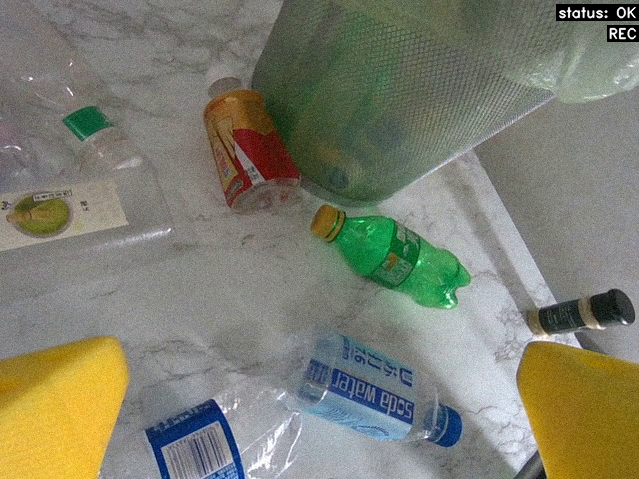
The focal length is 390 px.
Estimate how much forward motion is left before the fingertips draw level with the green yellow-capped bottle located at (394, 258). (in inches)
Approximately 9.0in
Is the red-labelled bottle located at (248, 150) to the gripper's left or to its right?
Left
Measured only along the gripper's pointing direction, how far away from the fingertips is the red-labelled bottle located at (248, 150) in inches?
Approximately 9.3in
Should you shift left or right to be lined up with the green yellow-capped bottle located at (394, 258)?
Right
